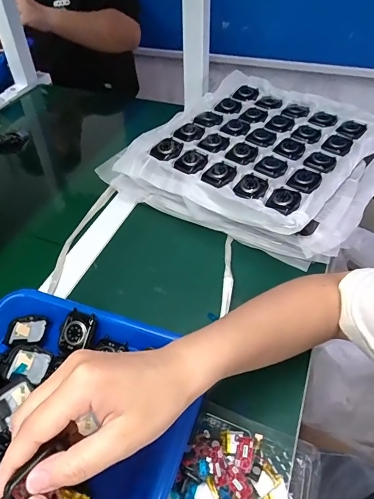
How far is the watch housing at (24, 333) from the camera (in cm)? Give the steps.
Edges: (7, 333), (45, 329)
Real span ≈ 4.2 cm
Apparent span = √((45 − 7)² + (333 − 329)²) = 38 px
Focal length ≈ 390 px
Depth = focal length × real span / apparent span = 390 × 4.2 / 38 = 43.1 cm
